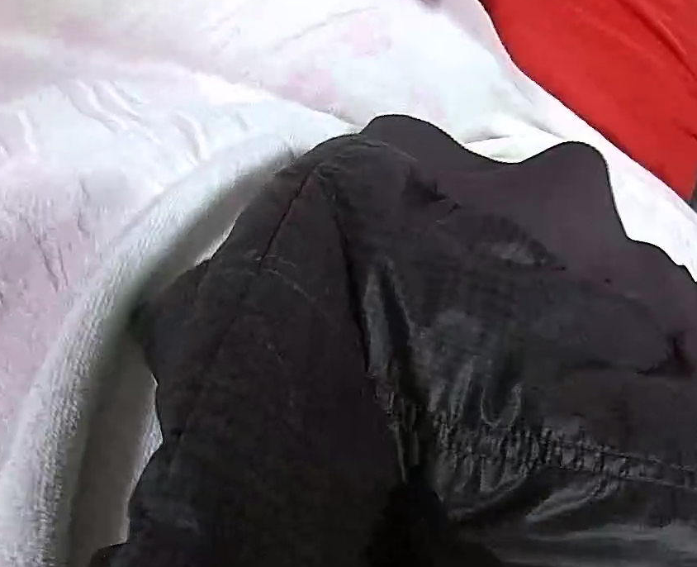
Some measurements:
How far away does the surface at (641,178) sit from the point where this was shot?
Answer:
18.1 inches
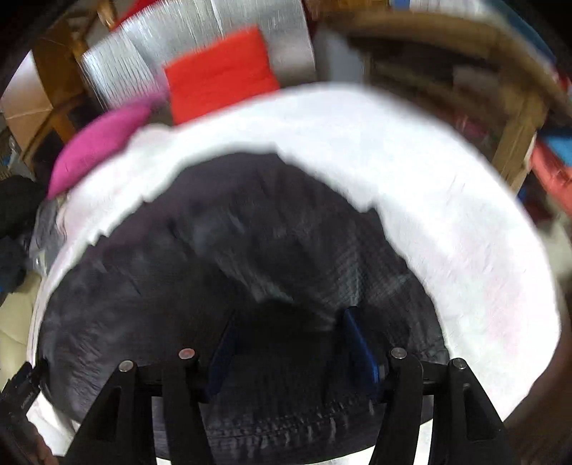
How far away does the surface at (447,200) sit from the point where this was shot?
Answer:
8.1 inches
